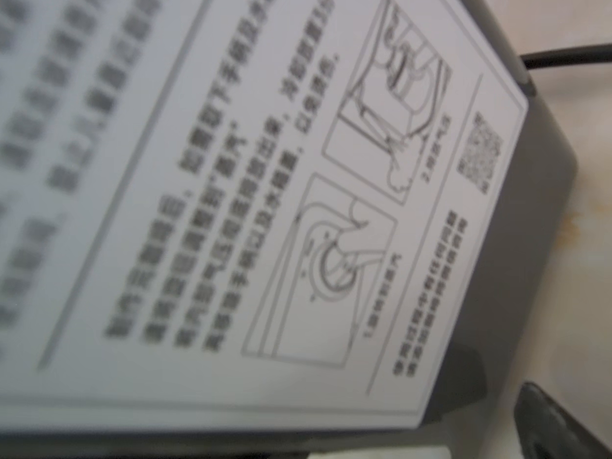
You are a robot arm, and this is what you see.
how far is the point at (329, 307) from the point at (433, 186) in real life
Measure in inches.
1.3 in.
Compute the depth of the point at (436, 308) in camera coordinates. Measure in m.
0.075 m.
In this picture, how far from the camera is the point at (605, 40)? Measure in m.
0.107 m.
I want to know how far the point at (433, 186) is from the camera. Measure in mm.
67 mm.
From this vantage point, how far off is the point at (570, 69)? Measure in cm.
11.5 cm.
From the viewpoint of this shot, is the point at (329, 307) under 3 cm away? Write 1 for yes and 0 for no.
0
